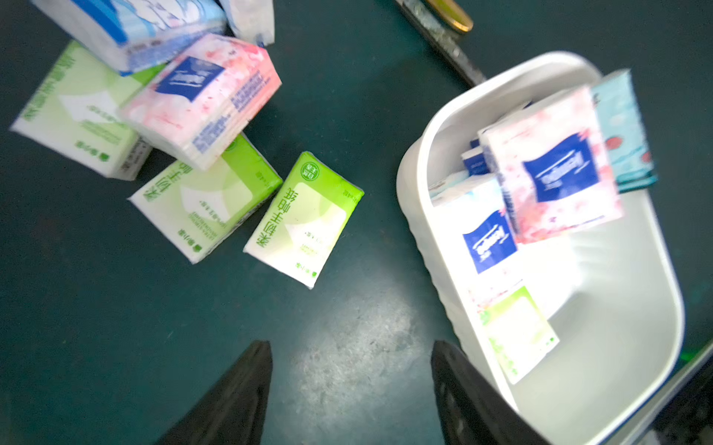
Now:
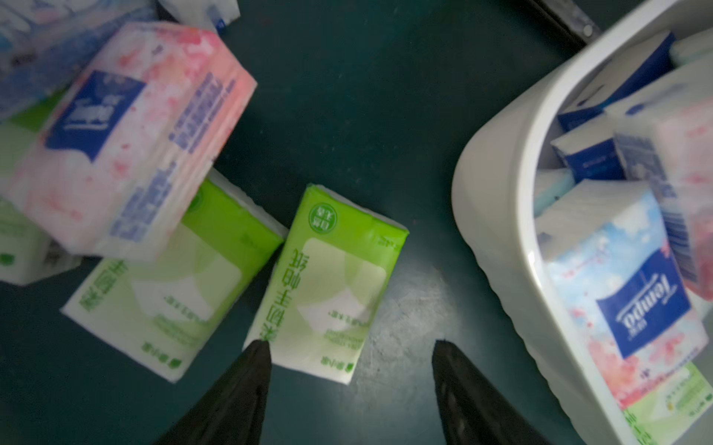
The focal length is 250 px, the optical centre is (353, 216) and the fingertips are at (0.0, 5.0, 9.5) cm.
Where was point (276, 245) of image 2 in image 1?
[277, 184]
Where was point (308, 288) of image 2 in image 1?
[294, 214]
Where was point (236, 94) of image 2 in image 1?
[269, 86]
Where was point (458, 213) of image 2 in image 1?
[398, 191]
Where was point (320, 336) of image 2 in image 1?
[297, 248]
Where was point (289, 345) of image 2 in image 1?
[275, 250]
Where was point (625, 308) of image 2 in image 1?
[478, 242]
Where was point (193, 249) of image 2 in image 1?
[224, 173]
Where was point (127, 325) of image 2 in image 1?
[171, 215]
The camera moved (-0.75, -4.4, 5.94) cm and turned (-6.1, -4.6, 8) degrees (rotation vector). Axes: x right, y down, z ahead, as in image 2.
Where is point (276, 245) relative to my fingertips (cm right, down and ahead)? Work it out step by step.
Match in image 1: (277, 184)
Lens distortion: small
Corrected for the turn = (277, 184) rotated by (6.1, 4.6, -8) degrees = (292, 167)
Shift in y = 167 − 245 = -78 px
Pixels from centre = 167 − 216 = -49 px
Depth = (focal length × move down − pixels from centre × move ahead) / shift = (250 × (-4.4) − (-49) × 5.94) / (-78) = (-1100 − (-291.06)) / (-78) = -808.94 / (-78) = 10.4 cm
Right of the camera = (x − centre x) × depth / focal length = (276 − 353) × 10.4 / 250 = -3.2 cm
Down from the camera = (y − centre y) × depth / focal length = (245 − 216) × 10.4 / 250 = 1.2 cm
Offset = (right, down, depth) − fingertips = (-3.2, 1.2, 10.4) − (0.0, 5.0, 9.5) = (-3.2, -3.8, 0.9) cm
Would closing now pinch that exact spot? no
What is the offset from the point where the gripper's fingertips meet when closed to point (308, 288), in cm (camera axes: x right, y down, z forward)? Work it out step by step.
Match in image 1: (294, 214)
Lens distortion: small
Corrected for the turn = (294, 214) rotated by (6.1, 4.6, -8) degrees = (313, 194)
Shift in y = 194 − 288 = -94 px
Pixels from centre = 194 − 216 = -22 px
Depth = (focal length × move down − pixels from centre × move ahead) / shift = (250 × (-4.4) − (-22) × 5.94) / (-94) = (-1100 − (-130.68)) / (-94) = -969.32 / (-94) = 10.3 cm
Right of the camera ≈ -1.9 cm
Down from the camera ≈ 2.8 cm
Offset = (right, down, depth) − fingertips = (-1.9, 2.8, 10.3) − (0.0, 5.0, 9.5) = (-1.9, -2.2, 0.8) cm
Would closing now pinch that exact spot? no
